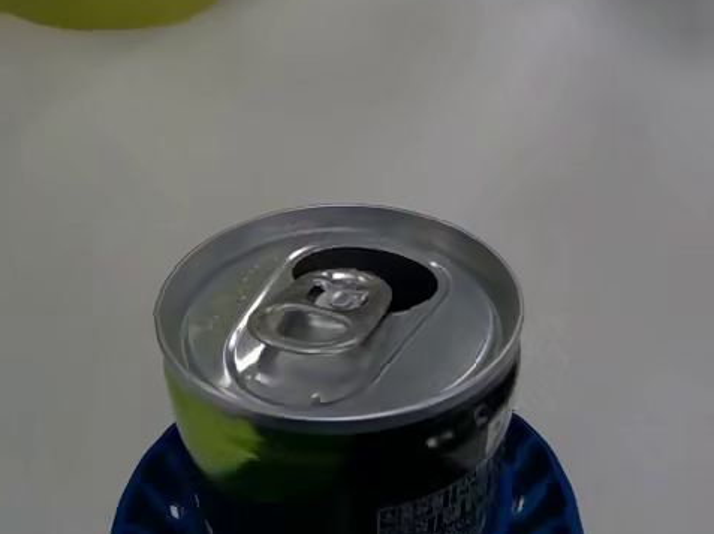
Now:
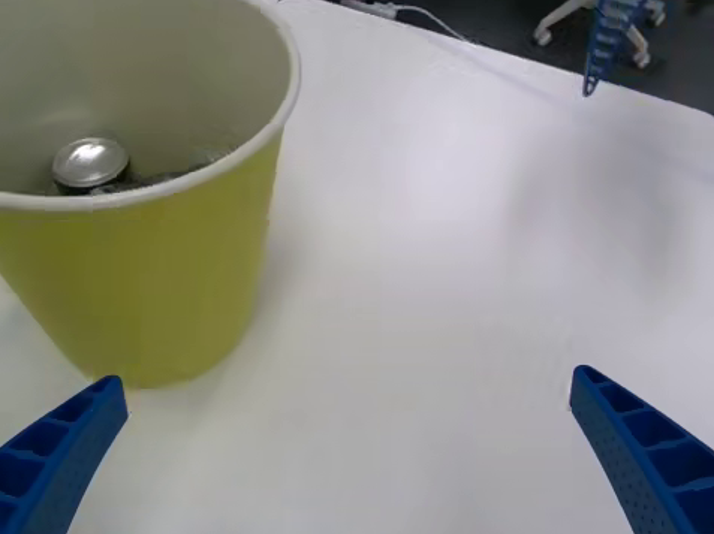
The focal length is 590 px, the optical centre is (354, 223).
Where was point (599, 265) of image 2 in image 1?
[621, 34]
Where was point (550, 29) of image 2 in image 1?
hidden
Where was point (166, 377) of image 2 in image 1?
[90, 4]
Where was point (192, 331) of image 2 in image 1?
out of view
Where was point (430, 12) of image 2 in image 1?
hidden
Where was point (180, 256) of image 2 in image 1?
out of view
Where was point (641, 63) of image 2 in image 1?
hidden
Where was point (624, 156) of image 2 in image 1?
out of view
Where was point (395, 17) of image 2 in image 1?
hidden
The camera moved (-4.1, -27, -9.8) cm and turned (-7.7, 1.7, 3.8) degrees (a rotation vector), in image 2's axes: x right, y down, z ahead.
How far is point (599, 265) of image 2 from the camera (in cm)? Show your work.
In image 1: (621, 34)
Lens distortion: small
Without the rotation = (621, 34) rotated by (7.7, -1.7, -3.8) degrees = (598, -73)
Parallax in y = -73 - 265 = -338 px
Pixels from centre = -73 - 223 = -296 px
Depth = (focal length × move down - pixels from centre × move ahead) / parallax = (590 × (-27) - (-296) × (-9.8)) / (-338) = (-15930 - 2900.8) / (-338) = -18830.8 / (-338) = 55.7 cm
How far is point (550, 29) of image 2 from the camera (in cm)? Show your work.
In image 1: hidden, so can't triangulate
Depth ≈ 236.8 cm
